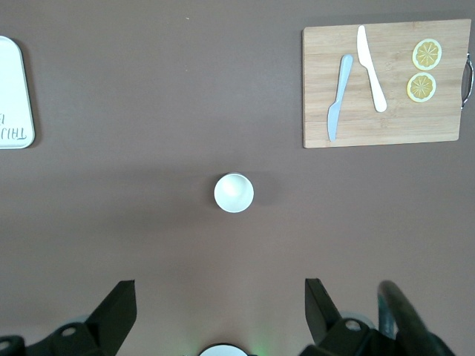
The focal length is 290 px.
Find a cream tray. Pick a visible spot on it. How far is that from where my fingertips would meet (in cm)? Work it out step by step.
Where the fingertips would meet: at (220, 283), depth ~ 16.4 cm
Cream tray: at (15, 93), depth ~ 58.7 cm
Ahead = object depth - fingertip depth = 58.7 - 16.4 = 42.3 cm
Right of the fingertips ~ -45.1 cm
Down from the fingertips ~ -23.8 cm
Total distance = sqrt(ahead**2 + right**2 + down**2) = sqrt(42.3**2 + (-45.1)**2 + (-23.8)**2) = 66.3 cm
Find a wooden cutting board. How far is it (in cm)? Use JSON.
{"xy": [386, 81], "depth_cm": 58.6}
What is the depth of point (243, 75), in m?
0.59
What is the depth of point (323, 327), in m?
0.12
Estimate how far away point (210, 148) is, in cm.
62.0
